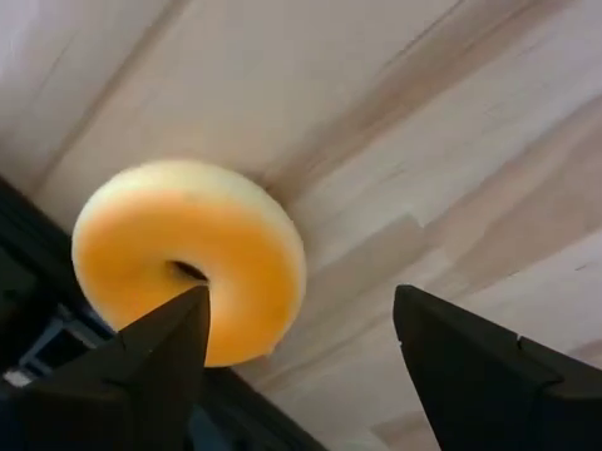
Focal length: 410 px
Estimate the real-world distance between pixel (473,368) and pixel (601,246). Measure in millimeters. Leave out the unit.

88

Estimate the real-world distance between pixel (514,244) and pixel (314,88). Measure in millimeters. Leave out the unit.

82

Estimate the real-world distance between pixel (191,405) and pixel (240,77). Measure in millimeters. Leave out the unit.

90

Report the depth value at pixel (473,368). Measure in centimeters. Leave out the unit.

7.6

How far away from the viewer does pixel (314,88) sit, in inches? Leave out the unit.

4.7

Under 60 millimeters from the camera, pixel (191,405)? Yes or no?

no

